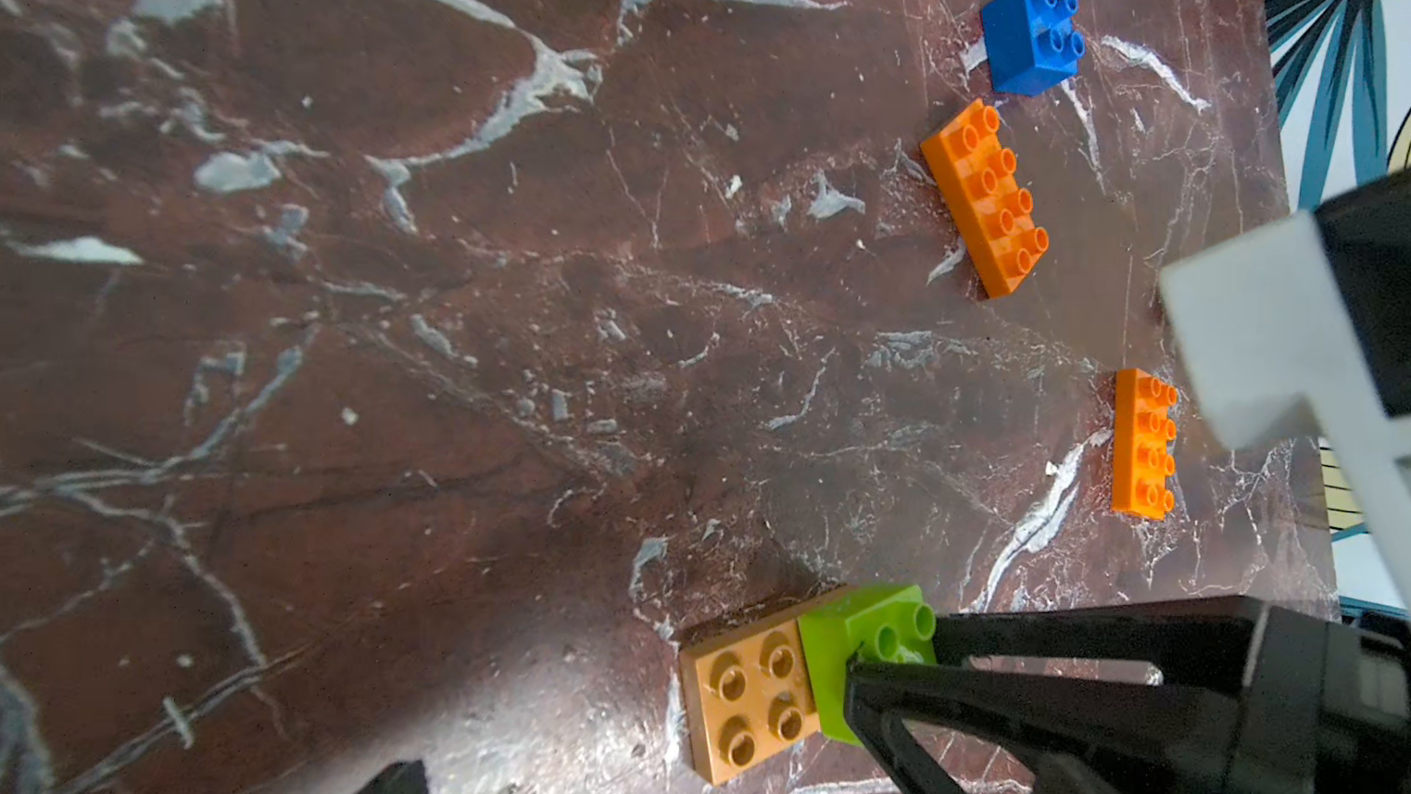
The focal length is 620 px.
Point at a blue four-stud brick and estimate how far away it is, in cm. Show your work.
Position in the image: (1030, 38)
Endpoints: (985, 45), (1075, 30)
Apparent size = sqrt((1075 - 985)^2 + (45 - 30)^2) = 91 px
True size: about 3.5 cm
Distance from the camera = focal length * true size / apparent size = 620 * 3.5 / 91 = 23.8 cm
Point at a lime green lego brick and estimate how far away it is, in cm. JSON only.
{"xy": [875, 625], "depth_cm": 16.0}
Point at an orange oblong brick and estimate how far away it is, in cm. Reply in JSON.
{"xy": [968, 158], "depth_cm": 23.1}
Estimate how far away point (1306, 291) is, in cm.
9.1
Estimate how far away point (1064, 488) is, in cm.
27.4
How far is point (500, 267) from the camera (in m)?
0.147
